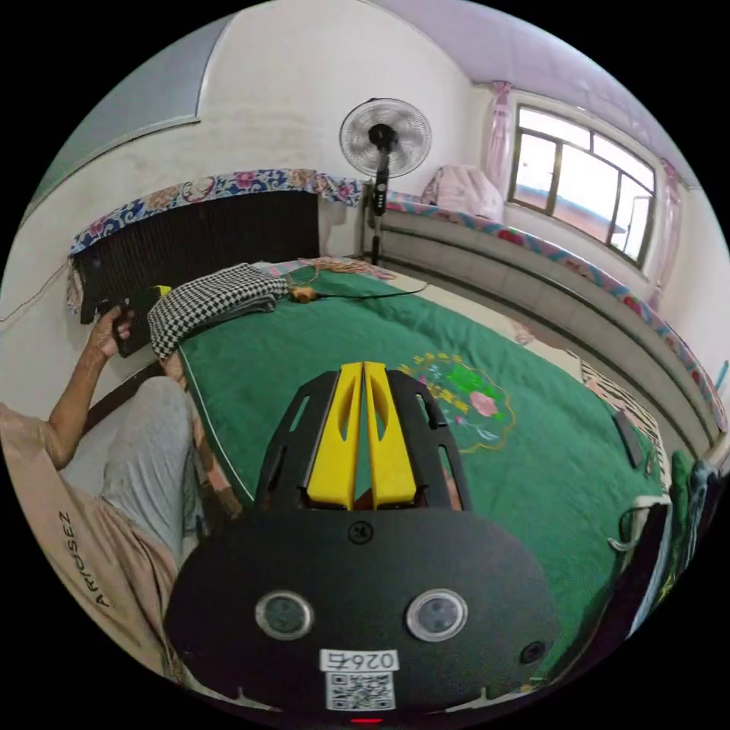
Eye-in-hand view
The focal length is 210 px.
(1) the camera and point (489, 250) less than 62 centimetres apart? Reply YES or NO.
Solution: NO
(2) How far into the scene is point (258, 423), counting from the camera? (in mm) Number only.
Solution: 403
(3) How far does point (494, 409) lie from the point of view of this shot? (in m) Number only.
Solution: 0.443
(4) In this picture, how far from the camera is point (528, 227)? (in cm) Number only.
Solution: 202.4
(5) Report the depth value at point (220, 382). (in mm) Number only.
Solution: 473
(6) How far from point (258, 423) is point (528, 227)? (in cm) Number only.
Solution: 359.3
